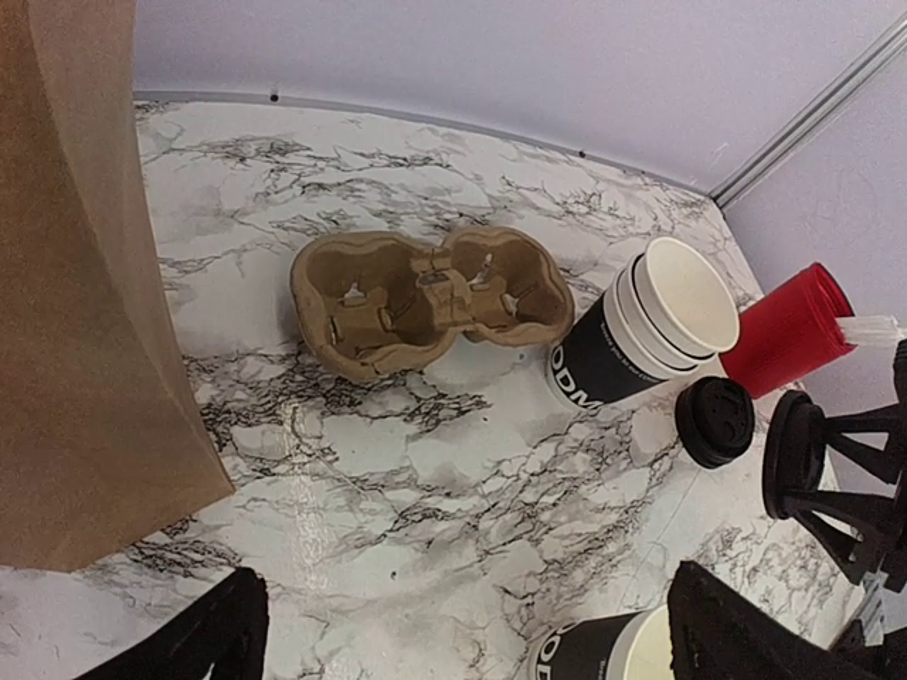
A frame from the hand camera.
Q1. Estimate the position of the brown cardboard carrier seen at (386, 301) with respect to the gripper's fingertips: three numbers x, y, z in cm, camera axes x right, y down, z forward.
A1. (-5.8, -8.9, 26.3)

Q2. If the gripper's fingertips are the origin and the axes are the camera's (x right, y down, z forward), what are the lid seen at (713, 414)'s coordinates in cm?
A2. (23.8, 0.9, 31.7)

